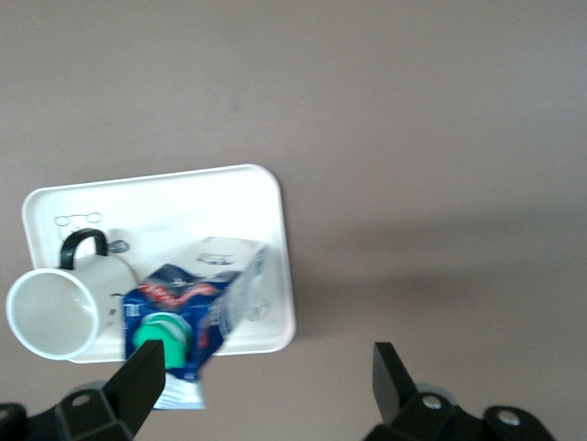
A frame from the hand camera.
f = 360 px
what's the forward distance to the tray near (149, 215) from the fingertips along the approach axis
26 centimeters
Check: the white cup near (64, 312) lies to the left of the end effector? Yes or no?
yes
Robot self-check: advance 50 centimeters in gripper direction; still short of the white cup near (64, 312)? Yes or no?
no
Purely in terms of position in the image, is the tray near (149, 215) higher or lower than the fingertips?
higher
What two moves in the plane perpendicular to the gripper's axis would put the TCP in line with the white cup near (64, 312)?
left: 25 centimeters and down: 7 centimeters
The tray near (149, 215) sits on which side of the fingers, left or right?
left
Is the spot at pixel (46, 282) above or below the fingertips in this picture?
above
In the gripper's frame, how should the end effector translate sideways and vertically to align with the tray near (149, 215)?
left: 16 centimeters and up: 4 centimeters
